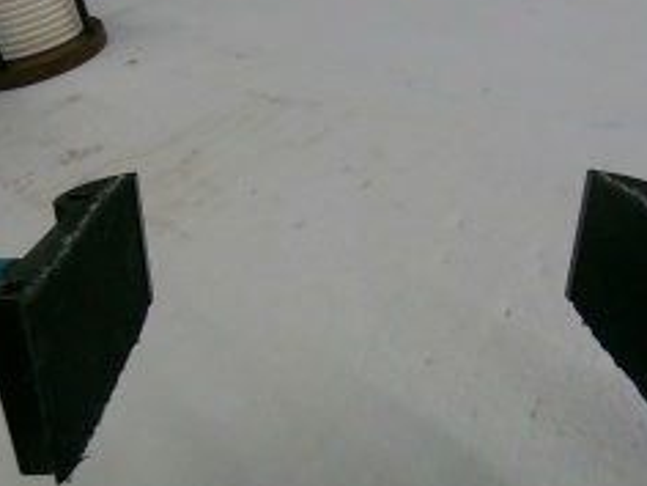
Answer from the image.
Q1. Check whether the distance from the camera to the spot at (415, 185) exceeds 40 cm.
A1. No.

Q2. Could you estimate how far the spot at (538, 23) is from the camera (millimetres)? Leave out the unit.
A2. 321

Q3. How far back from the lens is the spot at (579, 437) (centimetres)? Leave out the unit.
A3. 13.4

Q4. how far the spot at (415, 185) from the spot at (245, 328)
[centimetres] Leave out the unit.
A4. 8.5

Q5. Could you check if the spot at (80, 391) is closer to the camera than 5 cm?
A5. No.

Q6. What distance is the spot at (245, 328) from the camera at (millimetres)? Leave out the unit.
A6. 177

